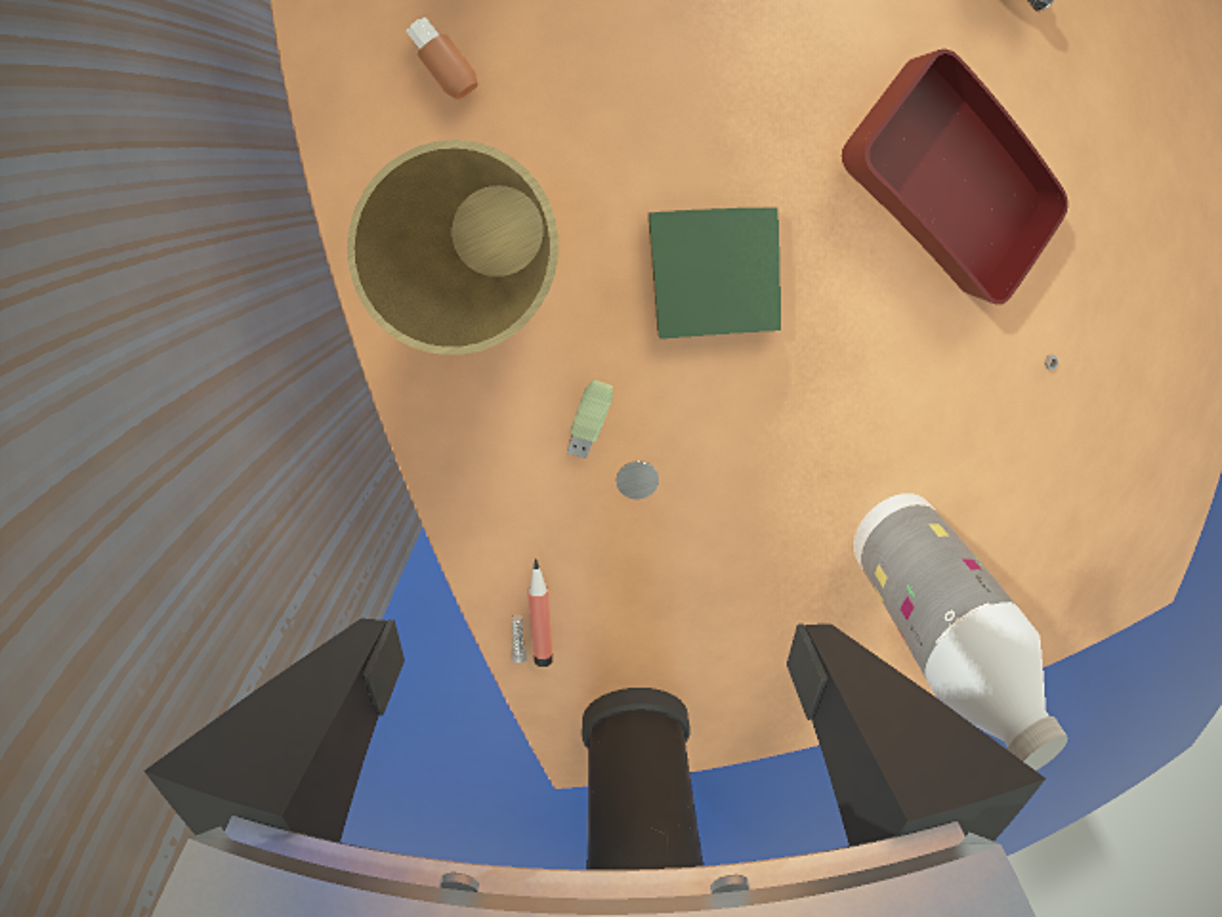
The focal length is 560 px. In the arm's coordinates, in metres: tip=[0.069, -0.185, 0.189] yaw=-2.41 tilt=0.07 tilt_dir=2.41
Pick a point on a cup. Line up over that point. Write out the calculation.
Cup: pixel (453, 247)
Going straight down, the gripper lands at: (596, 360)
Offset right in the picture ≈ -0.075 m
Offset up in the picture ≈ 0.063 m
Picture right, in the arm's axes = (cos(yaw), sin(yaw)) = (cos(-2.41), sin(-2.41)) = (-0.744, -0.668)
Picture up, in the arm's axes = (-sin(yaw), cos(yaw)) = (0.668, -0.744)
Move = offset right * picture right + offset up * picture up = -0.075 * (-0.744, -0.668) + 0.063 * (0.668, -0.744) = (0.098, 0.003) m
Target = tip + move = (0.069, -0.185) + (0.098, 0.003) = (0.167, -0.182) m
Distance to move = sqrt(0.098^2 + 0.003^2) = 0.098 m
Lined up to begin with (within 0.02 m)? 0.098 >= 0.02, so no
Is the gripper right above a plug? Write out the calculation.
Plug: pixel (589, 417)
Going straight down, the gripper lands at: (596, 360)
Offset right in the picture ≈ -0.004 m
Offset up in the picture ≈ -0.030 m
Picture right, in the arm's axes = (cos(yaw), sin(yaw)) = (cos(-2.41), sin(-2.41)) = (-0.744, -0.668)
Picture up, in the arm's axes = (-sin(yaw), cos(yaw)) = (0.668, -0.744)
Move = offset right * picture right + offset up * picture up = -0.004 * (-0.744, -0.668) + (-0.030) * (0.668, -0.744) = (-0.017, 0.025) m
Target = tip + move = (0.069, -0.185) + (-0.017, 0.025) = (0.052, -0.160) m
Distance to move = sqrt((-0.017)^2 + 0.025^2) = 0.030 m
Lined up (within 0.02 m)? 0.030 >= 0.02, so no
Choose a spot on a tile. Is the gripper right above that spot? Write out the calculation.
Tile: pixel (716, 270)
Going straight down, the gripper lands at: (596, 360)
Offset right in the picture ≈ 0.060 m
Offset up in the picture ≈ 0.054 m
Picture right, in the arm's axes = (cos(yaw), sin(yaw)) = (cos(-2.41), sin(-2.41)) = (-0.744, -0.668)
Picture up, in the arm's axes = (-sin(yaw), cos(yaw)) = (0.668, -0.744)
Move = offset right * picture right + offset up * picture up = 0.060 * (-0.744, -0.668) + 0.054 * (0.668, -0.744) = (-0.009, -0.080) m
Target = tip + move = (0.069, -0.185) + (-0.009, -0.080) = (0.060, -0.265) m
Distance to move = sqrt((-0.009)^2 + (-0.080)^2) = 0.081 m
Lined up (within 0.02 m)? 0.081 >= 0.02, so no
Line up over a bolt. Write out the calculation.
Bolt: pixel (518, 640)
Going straight down, the gripper lands at: (596, 360)
Offset right in the picture ≈ -0.053 m
Offset up in the picture ≈ -0.200 m
Picture right, in the arm's axes = (cos(yaw), sin(yaw)) = (cos(-2.41), sin(-2.41)) = (-0.744, -0.668)
Picture up, in the arm's axes = (-sin(yaw), cos(yaw)) = (0.668, -0.744)
Move = offset right * picture right + offset up * picture up = -0.053 * (-0.744, -0.668) + (-0.200) * (0.668, -0.744) = (-0.094, 0.184) m
Target = tip + move = (0.069, -0.185) + (-0.094, 0.184) = (-0.025, -0.001) m
Distance to move = sqrt((-0.094)^2 + 0.184^2) = 0.207 m
Lined up to begin with (within 0.02 m)? 0.207 >= 0.02, so no
